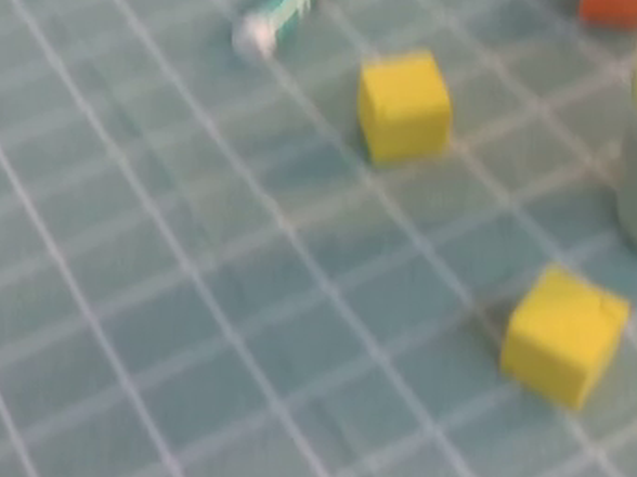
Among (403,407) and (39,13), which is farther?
(39,13)

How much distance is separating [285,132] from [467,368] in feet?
0.513

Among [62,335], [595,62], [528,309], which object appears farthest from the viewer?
[595,62]

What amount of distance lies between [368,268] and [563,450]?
115 millimetres

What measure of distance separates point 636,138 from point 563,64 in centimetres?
13.3

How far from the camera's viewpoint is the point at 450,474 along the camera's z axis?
0.445 m

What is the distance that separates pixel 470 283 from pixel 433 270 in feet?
0.057

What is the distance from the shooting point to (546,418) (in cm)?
45.8

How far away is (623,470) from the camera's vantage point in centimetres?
44.5

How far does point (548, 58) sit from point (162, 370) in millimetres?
262

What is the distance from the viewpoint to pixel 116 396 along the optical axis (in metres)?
0.469

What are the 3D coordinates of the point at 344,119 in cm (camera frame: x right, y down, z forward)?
(1.3, -5.9, 56.0)

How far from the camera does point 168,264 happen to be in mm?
508

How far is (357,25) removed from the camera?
0.604 metres

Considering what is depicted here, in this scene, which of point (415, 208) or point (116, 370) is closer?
point (116, 370)

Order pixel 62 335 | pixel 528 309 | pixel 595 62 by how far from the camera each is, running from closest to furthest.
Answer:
1. pixel 528 309
2. pixel 62 335
3. pixel 595 62

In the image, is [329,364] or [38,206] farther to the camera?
[38,206]

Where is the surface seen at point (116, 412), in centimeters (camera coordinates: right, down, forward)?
(-8.2, 7.1, 46.4)

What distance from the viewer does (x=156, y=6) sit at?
618 mm

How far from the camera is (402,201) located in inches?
20.74

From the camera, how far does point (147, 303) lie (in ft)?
1.628

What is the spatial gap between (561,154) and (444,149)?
0.184 feet

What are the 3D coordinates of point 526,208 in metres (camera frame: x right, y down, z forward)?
(0.096, -0.014, 0.523)
